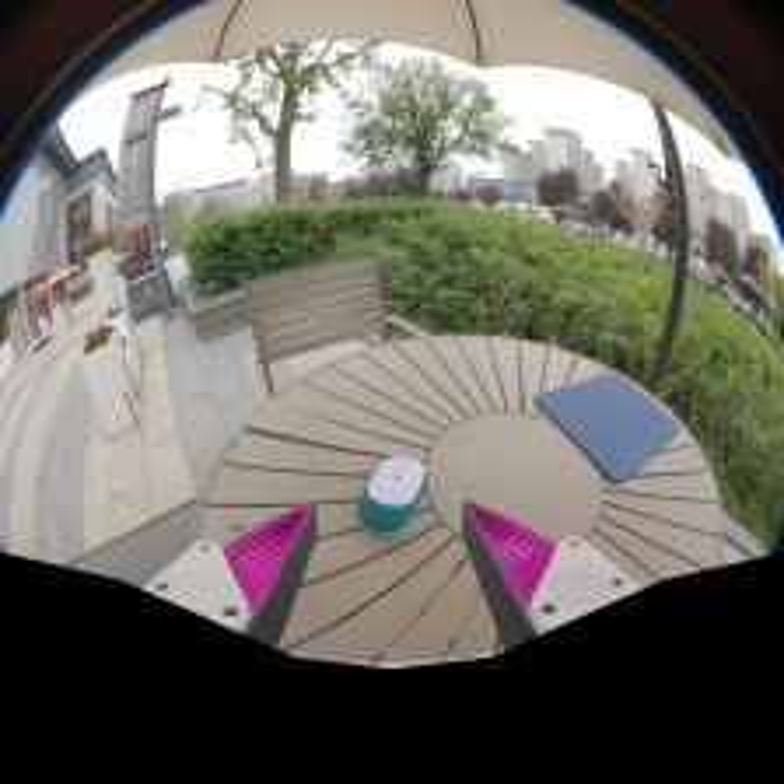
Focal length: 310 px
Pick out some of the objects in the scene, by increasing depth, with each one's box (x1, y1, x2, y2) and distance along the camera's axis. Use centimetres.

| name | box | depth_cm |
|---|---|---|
| teal and white mouse | [357, 455, 427, 532] | 28.8 |
| blue mouse pad | [536, 374, 679, 483] | 40.6 |
| wooden slatted chair | [245, 256, 430, 396] | 94.1 |

